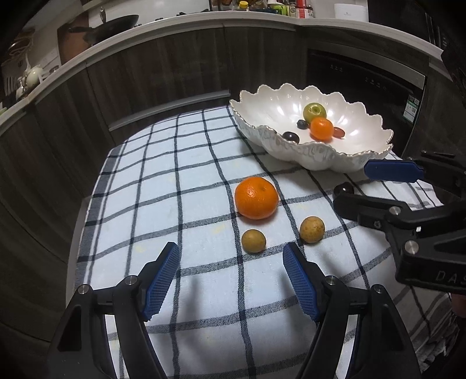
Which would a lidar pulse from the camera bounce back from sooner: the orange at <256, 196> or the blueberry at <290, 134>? The orange
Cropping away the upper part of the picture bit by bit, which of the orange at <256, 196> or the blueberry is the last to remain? The orange
